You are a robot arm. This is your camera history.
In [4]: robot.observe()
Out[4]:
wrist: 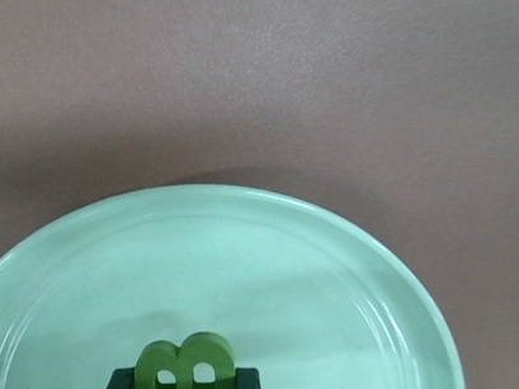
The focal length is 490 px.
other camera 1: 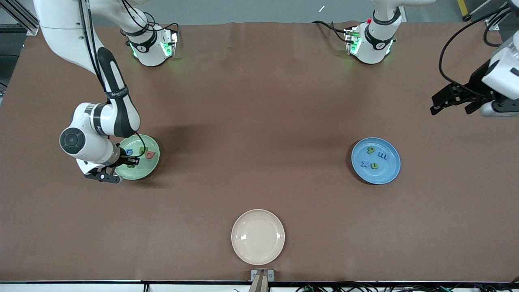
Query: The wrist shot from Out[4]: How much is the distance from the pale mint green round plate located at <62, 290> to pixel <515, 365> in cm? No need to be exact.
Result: 19cm.
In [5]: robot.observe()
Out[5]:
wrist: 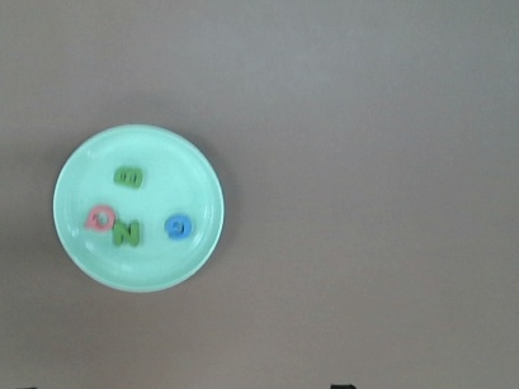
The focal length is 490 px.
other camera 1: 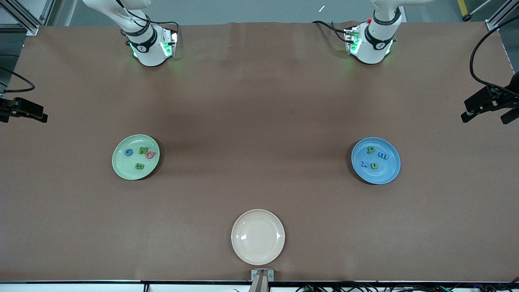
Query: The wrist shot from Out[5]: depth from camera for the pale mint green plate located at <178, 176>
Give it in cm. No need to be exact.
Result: 58cm.
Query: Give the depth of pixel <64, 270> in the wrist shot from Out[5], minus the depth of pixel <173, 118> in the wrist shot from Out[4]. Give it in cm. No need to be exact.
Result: 41cm.
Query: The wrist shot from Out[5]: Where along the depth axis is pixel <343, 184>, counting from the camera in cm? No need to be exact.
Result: 61cm.
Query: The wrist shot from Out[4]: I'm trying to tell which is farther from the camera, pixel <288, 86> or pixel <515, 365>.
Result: Pixel <515, 365>.
